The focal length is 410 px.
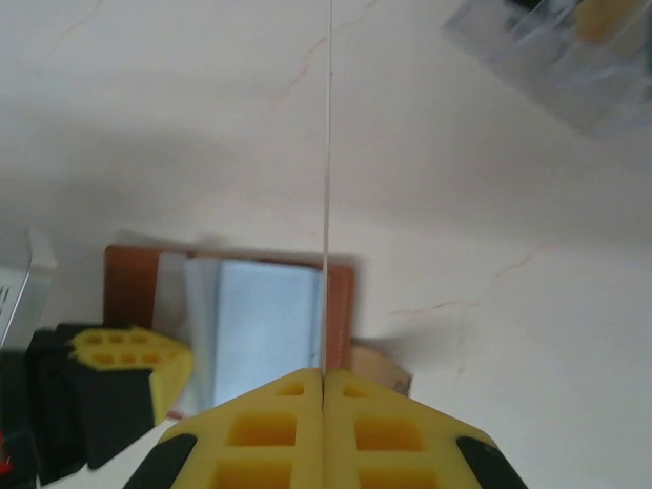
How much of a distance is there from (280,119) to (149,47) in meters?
0.11

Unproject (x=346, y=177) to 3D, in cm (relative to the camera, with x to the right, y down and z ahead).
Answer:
(1.2, -3.8, 23.3)

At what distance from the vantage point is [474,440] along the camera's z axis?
0.06 m

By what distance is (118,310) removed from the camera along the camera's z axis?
0.27m

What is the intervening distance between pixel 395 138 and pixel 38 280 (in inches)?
7.16

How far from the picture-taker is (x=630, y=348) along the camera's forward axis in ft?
0.64

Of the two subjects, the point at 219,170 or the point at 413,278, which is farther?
the point at 219,170

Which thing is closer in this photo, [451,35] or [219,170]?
[451,35]

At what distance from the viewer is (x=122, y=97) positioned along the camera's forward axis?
0.899 feet

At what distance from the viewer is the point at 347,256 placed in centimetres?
23.1

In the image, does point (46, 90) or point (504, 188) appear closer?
point (504, 188)

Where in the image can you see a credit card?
(328, 147)

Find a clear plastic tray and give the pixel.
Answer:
(570, 54)

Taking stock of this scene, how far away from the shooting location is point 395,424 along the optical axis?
0.232 ft

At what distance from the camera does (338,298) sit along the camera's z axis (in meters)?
0.22

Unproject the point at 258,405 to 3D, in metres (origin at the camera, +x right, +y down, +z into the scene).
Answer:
(-0.012, 0.028, 0.073)

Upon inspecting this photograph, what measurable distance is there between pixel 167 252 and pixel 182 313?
0.04 meters

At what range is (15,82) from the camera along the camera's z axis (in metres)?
0.30

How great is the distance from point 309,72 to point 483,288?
6.15 inches
